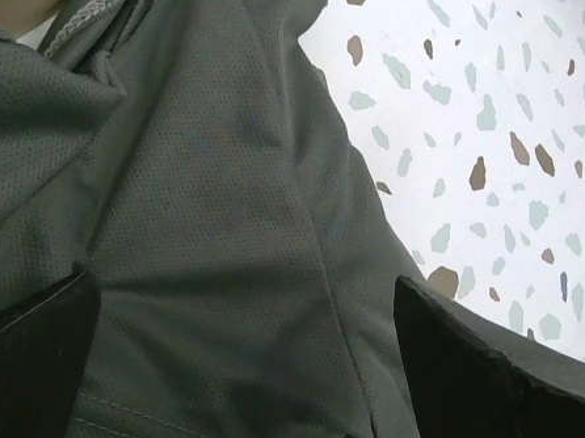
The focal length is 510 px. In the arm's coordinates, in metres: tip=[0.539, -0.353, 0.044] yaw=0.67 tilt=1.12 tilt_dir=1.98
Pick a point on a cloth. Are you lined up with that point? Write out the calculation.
Cloth: at (172, 155)
Spot straight below the gripper: (228, 288)
Offset right in the picture ≈ -0.021 m
Offset up in the picture ≈ 0.038 m
Picture right, in the arm's axes = (cos(yaw), sin(yaw)) = (cos(0.67), sin(0.67)) = (0.784, 0.621)
Picture up, in the arm's axes = (-sin(yaw), cos(yaw)) = (-0.621, 0.784)
Move = offset right * picture right + offset up * picture up = -0.021 * (0.784, 0.621) + 0.038 * (-0.621, 0.784) = (-0.040, 0.017) m
New position = tip + move = (0.539, -0.353) + (-0.040, 0.017) = (0.499, -0.336) m
Length of the move = sqrt((-0.040)^2 + 0.017^2) = 0.043 m
Lined up (within 0.02 m)? 0.043 >= 0.02, so no
